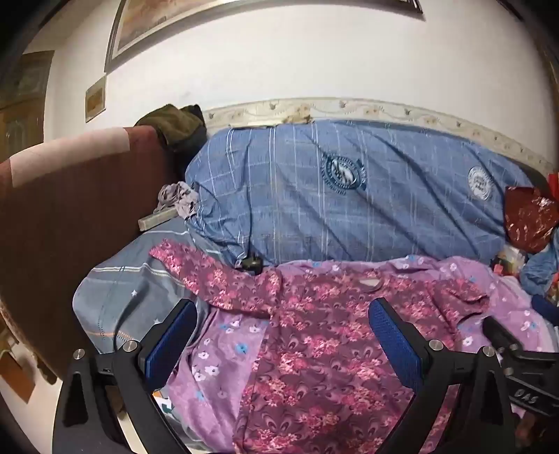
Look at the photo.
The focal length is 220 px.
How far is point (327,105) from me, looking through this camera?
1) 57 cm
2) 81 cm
2
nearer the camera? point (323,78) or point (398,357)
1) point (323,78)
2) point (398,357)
2
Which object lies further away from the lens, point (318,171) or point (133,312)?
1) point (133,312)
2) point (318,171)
2
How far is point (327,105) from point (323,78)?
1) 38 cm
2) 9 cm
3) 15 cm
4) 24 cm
3
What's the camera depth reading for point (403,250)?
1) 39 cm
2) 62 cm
2
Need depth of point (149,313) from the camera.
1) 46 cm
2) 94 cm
1
